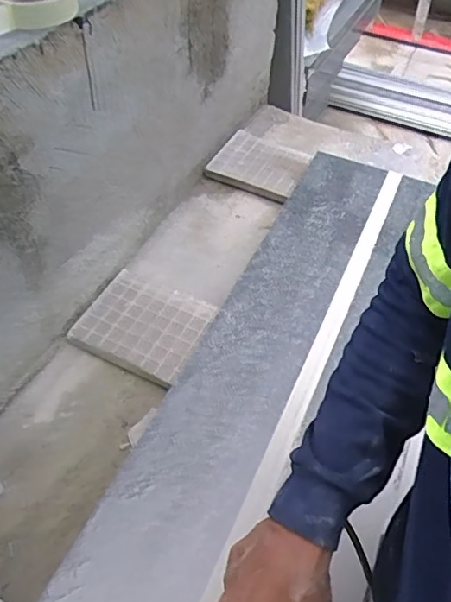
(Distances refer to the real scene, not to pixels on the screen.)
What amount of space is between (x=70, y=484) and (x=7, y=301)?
0.216 m

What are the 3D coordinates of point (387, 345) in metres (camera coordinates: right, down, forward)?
(0.129, 0.035, 0.417)

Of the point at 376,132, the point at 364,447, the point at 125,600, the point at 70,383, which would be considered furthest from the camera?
the point at 376,132

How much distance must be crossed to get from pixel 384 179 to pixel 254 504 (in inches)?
23.53

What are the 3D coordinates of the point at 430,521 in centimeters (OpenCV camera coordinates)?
(13.0, 13.9, 33.9)

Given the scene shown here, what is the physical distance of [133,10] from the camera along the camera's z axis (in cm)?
57.9

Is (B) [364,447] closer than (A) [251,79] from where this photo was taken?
Yes

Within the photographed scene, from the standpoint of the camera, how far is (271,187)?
0.912m

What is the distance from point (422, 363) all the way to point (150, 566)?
0.326 m

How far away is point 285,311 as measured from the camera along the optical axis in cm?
72.6

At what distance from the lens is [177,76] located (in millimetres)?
727

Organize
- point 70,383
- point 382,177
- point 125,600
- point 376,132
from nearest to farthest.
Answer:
point 125,600 < point 70,383 < point 382,177 < point 376,132

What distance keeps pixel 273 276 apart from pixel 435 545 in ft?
1.541

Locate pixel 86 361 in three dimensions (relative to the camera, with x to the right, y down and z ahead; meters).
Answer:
(-0.179, 0.077, 0.700)

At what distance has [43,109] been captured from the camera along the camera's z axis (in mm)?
523

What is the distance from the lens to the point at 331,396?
1.404ft

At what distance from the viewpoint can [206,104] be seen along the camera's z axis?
0.850 m

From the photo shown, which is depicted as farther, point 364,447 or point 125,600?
point 125,600

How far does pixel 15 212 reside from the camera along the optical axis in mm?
551

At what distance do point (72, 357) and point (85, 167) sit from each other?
24.5 centimetres

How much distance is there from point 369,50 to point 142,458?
2601mm

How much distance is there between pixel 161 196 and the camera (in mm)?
831

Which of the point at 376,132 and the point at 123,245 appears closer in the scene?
the point at 123,245
